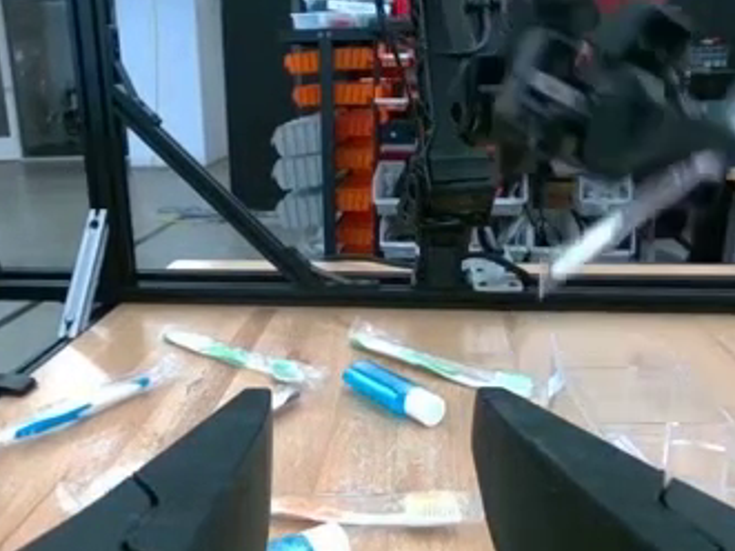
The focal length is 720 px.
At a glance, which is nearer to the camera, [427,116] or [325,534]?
[325,534]

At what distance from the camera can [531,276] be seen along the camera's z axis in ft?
2.584

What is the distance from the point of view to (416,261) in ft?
2.585

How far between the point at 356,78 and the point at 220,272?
195.1 centimetres

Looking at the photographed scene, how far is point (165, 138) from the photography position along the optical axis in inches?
28.96

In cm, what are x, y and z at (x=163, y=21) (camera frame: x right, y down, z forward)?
(-129.4, -160.3, 445.0)

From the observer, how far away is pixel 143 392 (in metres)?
0.561

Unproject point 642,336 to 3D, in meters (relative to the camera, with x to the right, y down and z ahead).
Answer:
(0.249, 0.056, 0.677)

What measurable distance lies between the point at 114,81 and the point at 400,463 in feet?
1.626

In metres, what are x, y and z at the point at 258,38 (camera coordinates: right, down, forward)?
(-0.554, -1.186, 3.591)

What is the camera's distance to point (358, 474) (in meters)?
0.451

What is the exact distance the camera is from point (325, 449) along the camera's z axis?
0.478 m

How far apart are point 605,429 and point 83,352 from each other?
1.463 ft

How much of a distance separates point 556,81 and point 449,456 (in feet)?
0.794

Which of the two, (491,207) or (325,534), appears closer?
(325,534)

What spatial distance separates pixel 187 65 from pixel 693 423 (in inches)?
174.59

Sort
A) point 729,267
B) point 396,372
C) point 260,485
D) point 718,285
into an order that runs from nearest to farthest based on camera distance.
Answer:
1. point 260,485
2. point 396,372
3. point 718,285
4. point 729,267

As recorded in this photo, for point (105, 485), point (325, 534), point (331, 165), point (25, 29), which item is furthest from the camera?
point (25, 29)

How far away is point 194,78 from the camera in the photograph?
14.755 feet

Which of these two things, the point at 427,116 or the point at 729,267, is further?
the point at 729,267

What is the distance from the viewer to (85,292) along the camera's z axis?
27.81 inches

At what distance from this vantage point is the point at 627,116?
1.411 feet

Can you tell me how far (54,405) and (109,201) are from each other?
281 millimetres
